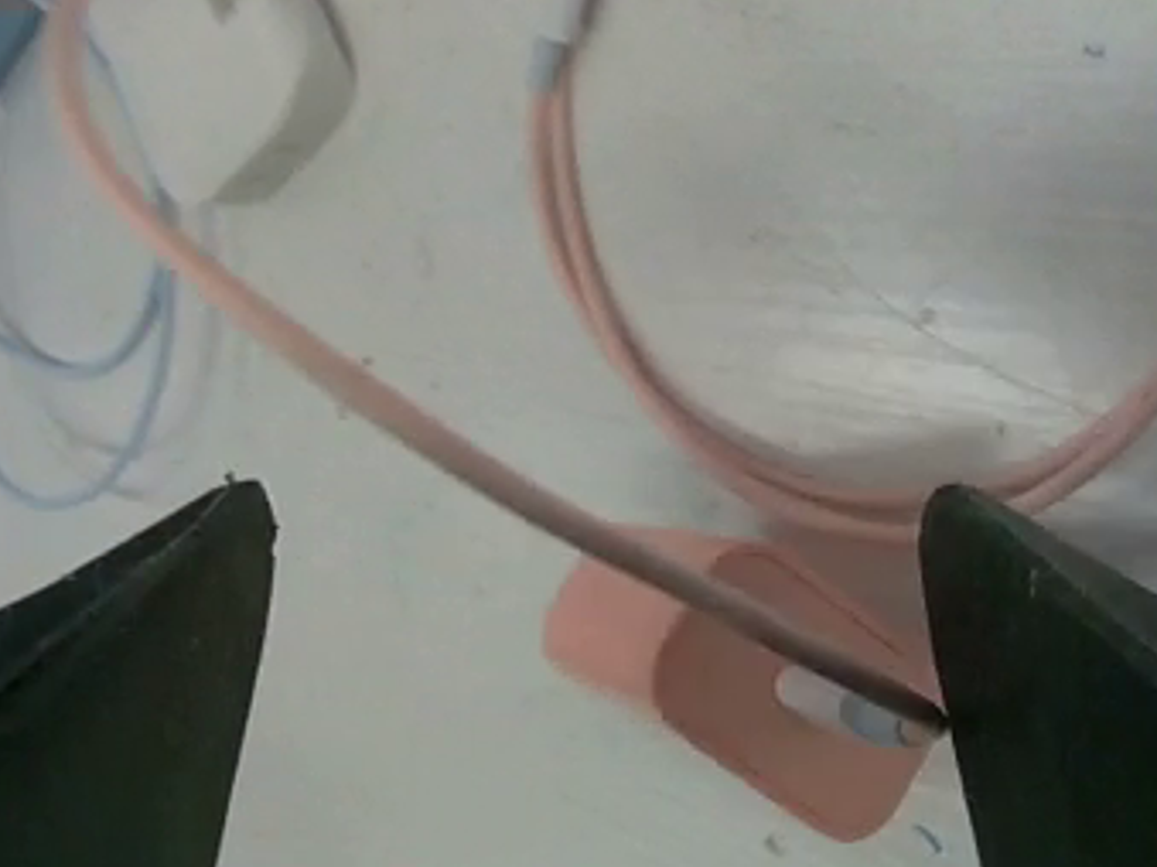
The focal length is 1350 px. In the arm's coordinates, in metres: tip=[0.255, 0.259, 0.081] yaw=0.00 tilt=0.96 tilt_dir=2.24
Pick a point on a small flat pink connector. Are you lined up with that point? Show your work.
Small flat pink connector: at (735, 698)
Where the gripper would land if lowered straight down: (898, 422)
Error right in the picture ≈ -0.003 m
Error up in the picture ≈ -0.032 m
Picture right, in the arm's axes = (cos(yaw), sin(yaw)) = (cos(0.00), sin(0.00)) = (1.000, 0.000)
Picture up, in the arm's axes = (-sin(yaw), cos(yaw)) = (0.000, 1.000)
Move = error right × picture right + error up × picture up = -0.003 × (1.000, 0.000) + (-0.032) × (0.000, 1.000) = (-0.003, -0.032) m
Goal = tip + move = (0.255, 0.259) + (-0.003, -0.032) = (0.252, 0.227) m
Length of the move = √((-0.003)² + (-0.032)²) = 0.032 m
Lined up (within 0.02 m)? 0.032 ≥ 0.02, so no
